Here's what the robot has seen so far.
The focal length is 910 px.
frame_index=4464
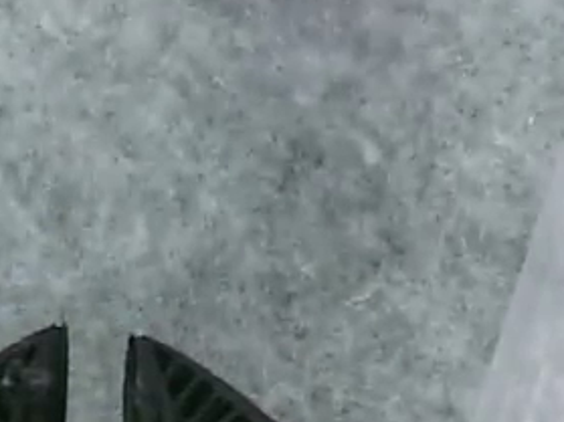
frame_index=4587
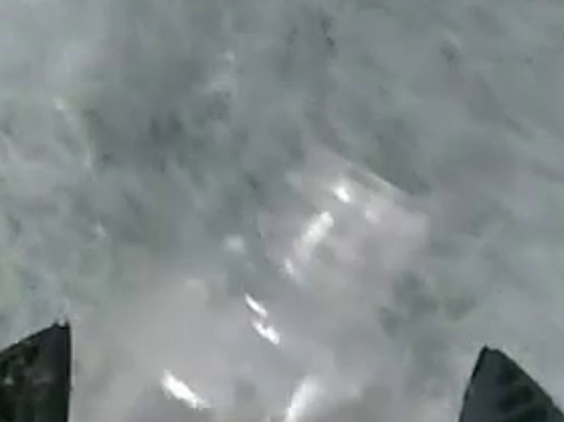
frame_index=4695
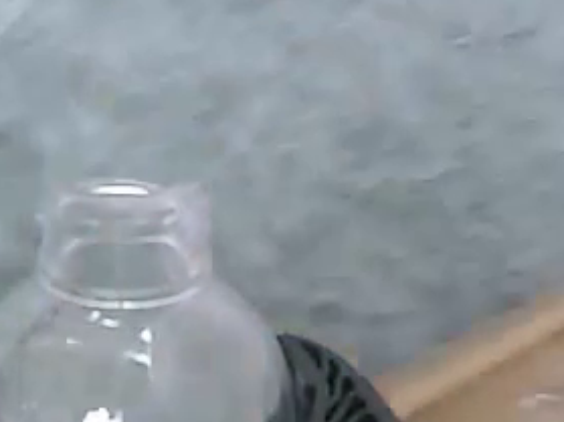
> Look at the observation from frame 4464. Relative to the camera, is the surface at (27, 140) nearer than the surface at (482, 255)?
Yes
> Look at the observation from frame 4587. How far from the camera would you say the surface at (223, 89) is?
13.8 centimeters
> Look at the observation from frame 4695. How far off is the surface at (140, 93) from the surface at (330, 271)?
7.9 centimeters
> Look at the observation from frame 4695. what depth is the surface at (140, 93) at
27.5 centimeters
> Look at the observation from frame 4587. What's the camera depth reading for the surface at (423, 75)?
14.2 centimeters
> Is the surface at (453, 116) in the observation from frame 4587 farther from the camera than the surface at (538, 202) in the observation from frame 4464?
No
